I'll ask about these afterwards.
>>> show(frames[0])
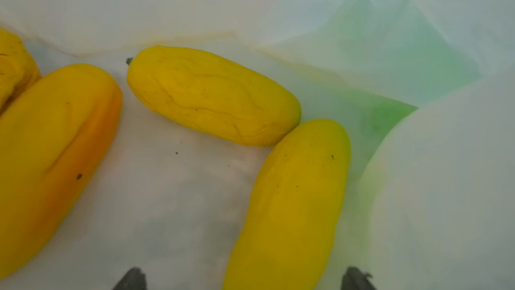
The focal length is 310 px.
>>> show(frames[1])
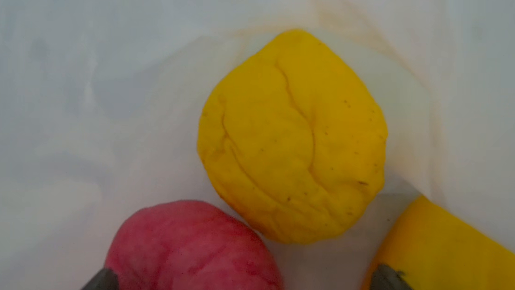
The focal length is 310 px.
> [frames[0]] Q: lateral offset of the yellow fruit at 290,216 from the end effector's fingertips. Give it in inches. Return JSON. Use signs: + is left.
{"left_in": -1.1}
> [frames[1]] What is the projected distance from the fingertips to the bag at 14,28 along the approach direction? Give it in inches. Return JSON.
{"result_in": 7.1}
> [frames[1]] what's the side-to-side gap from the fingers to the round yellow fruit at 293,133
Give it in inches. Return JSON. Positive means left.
{"left_in": -0.7}
